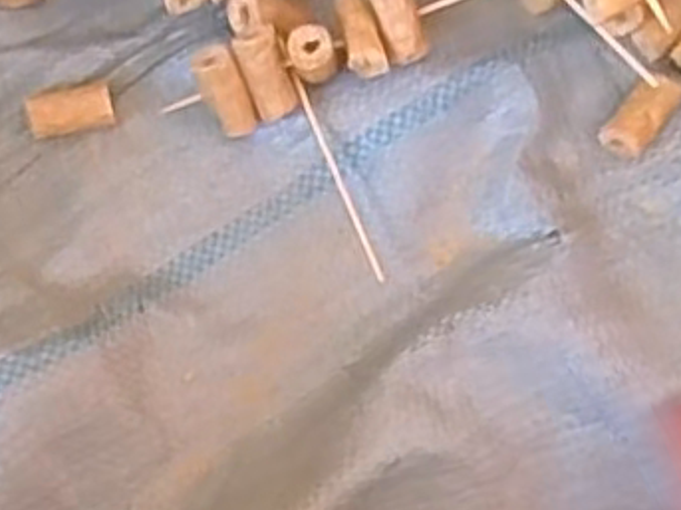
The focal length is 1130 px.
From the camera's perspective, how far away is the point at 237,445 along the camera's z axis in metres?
0.47

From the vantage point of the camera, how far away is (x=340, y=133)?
19.75 inches

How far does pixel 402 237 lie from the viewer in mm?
504

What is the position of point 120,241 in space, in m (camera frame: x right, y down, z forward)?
(-0.097, -0.006, 0.488)

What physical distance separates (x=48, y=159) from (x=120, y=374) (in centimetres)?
10.6

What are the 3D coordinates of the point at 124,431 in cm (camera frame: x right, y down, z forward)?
(-8.9, 7.3, 45.5)

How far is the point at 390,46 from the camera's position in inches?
18.98

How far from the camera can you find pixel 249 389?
48.2 cm

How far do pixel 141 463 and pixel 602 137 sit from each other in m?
0.25

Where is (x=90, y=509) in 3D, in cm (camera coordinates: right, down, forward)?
(-10.2, 10.4, 44.9)

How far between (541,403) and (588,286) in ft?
0.17

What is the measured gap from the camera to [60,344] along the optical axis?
0.44 meters

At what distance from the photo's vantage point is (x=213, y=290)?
1.608 feet

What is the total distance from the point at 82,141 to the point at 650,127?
25.0 cm

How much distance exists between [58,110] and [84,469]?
0.510ft

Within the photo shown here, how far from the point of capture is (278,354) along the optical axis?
48.9 centimetres

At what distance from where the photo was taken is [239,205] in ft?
1.65
